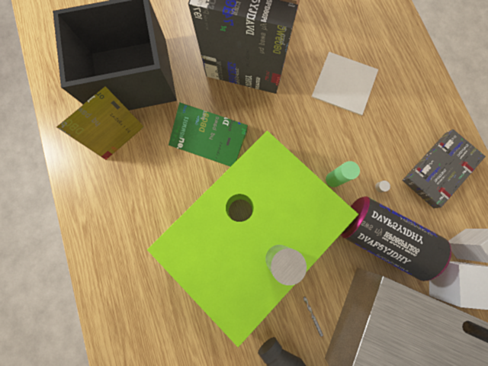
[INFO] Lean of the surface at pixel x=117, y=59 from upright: 90°
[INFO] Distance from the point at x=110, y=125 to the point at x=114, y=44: 0.151 meters
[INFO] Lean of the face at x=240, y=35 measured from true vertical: 0°
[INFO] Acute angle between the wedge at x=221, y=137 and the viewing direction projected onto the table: 70°
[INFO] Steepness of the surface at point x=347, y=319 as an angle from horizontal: 90°
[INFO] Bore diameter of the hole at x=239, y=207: 0.036 meters
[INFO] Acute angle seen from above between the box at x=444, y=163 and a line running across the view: 45°
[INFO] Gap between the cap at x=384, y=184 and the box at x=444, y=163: 0.027 meters
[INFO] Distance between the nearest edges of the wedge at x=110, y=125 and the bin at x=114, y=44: 0.011 meters
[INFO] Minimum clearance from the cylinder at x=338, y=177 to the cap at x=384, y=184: 0.053 meters
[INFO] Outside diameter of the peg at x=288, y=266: 0.035 meters
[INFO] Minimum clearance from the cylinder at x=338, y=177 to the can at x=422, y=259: 0.029 meters
